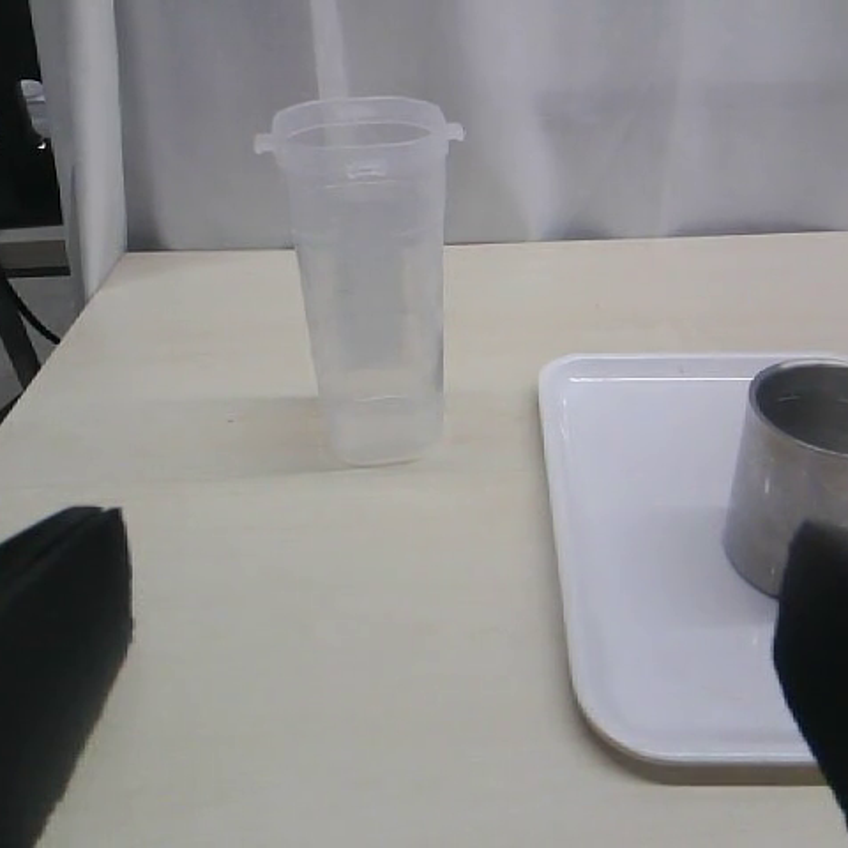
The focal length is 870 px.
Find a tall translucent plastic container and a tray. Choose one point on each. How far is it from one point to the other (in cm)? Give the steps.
Tall translucent plastic container: pixel (364, 276), depth ≈ 38.8 cm
Tray: pixel (645, 585), depth ≈ 36.9 cm
Difference across the image ≈ 18.0 cm
Depth difference = 38.8 − 36.9 = 1.9 cm
Distance = √(difference across the image² + depth difference²) = √(18.0² + 1.9²) = 18.1 cm
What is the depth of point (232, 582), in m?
0.378
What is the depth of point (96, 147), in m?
0.613
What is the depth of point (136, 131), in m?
0.639
